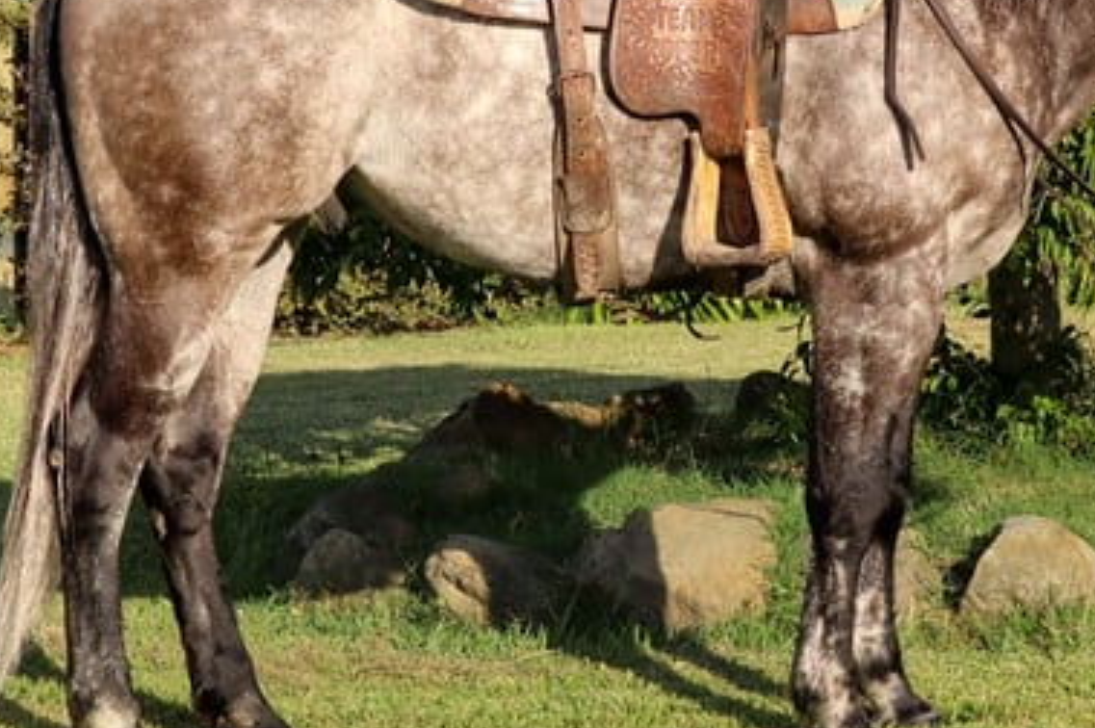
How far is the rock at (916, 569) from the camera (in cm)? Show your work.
Endpoints: (916, 530), (916, 620)
True span ≈ 26.5 cm
Span in the image = 620 - 530 = 90 px
Focal length ≈ 2210 px
Distance = focal length × true span / span in the image = 2210 × 26.5 / 90 = 650.7 cm
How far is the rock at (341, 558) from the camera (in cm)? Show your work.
Endpoints: (290, 580), (405, 575)
True span ≈ 35.5 cm
Span in the image = √((405 - 290)² + (580 - 575)²) = 115 px
Distance = focal length × true span / span in the image = 2210 × 35.5 / 115 = 682.2 cm
